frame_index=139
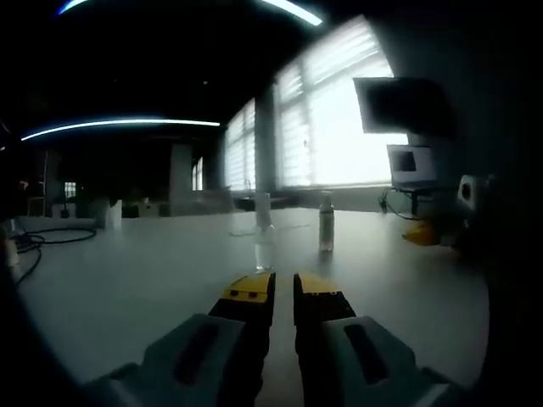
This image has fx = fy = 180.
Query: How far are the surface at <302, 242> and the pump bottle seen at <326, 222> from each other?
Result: Around 0.12m
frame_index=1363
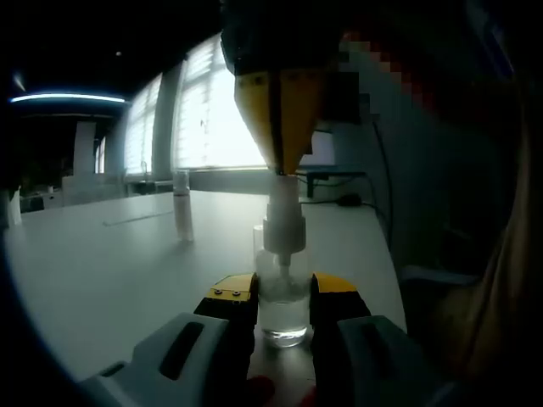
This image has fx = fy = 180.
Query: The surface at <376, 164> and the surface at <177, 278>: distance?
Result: Around 1.15m
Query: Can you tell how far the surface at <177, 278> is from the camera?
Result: Around 0.17m
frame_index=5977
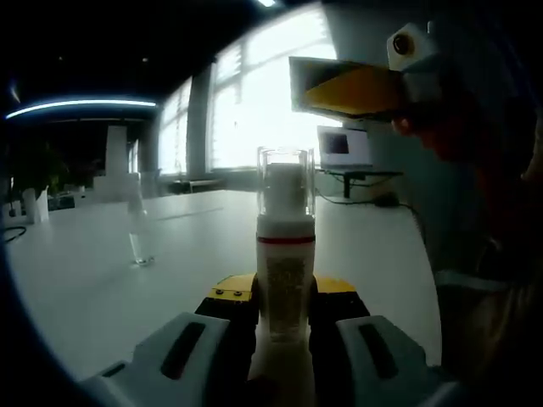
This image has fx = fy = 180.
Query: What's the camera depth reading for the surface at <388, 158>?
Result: Around 0.93m
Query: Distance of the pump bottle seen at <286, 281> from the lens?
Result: Around 0.08m
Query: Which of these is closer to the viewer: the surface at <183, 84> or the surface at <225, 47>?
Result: The surface at <225, 47>
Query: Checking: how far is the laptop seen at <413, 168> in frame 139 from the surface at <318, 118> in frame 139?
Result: Around 1.27m
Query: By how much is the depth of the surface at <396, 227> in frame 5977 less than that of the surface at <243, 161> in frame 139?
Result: 3.25m
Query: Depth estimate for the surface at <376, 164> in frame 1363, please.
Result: Around 1.00m
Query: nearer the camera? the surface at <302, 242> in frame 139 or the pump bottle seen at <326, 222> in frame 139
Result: The pump bottle seen at <326, 222> in frame 139
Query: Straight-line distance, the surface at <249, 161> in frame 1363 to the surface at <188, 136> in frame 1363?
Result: Around 0.95m
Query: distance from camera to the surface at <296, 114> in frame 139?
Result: Around 2.14m
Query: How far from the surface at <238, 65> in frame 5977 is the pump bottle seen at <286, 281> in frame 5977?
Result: Around 2.47m
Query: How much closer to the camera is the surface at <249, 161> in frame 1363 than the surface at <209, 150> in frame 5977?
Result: 0.64m
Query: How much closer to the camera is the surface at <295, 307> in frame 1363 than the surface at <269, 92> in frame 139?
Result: 2.60m
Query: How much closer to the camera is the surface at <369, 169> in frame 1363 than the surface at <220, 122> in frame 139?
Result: 3.05m
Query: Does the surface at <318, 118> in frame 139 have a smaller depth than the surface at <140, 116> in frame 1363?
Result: Yes
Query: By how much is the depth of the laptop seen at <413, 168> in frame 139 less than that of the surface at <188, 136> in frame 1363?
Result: 1.06m
